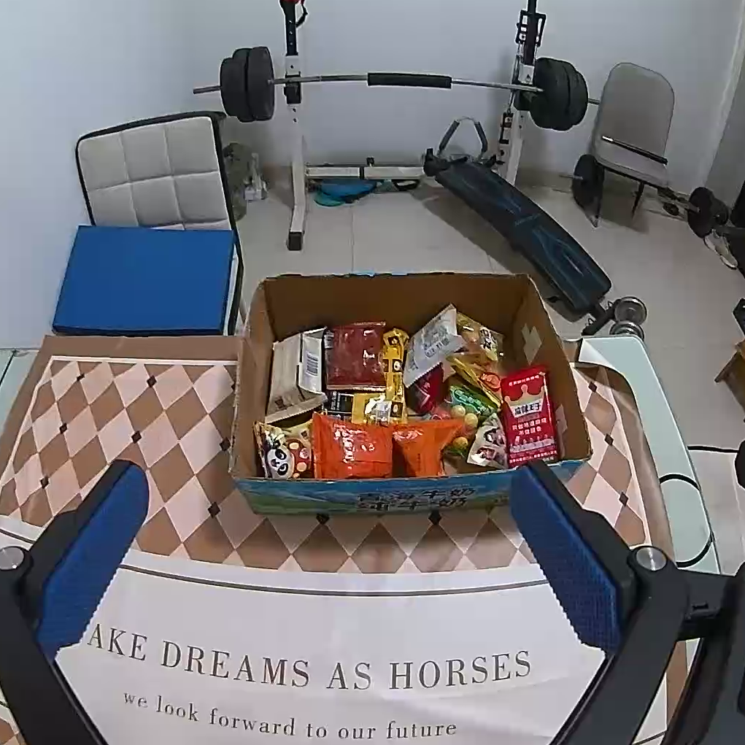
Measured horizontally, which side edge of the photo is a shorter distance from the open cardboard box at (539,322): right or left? right
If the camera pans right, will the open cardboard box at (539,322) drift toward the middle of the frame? yes
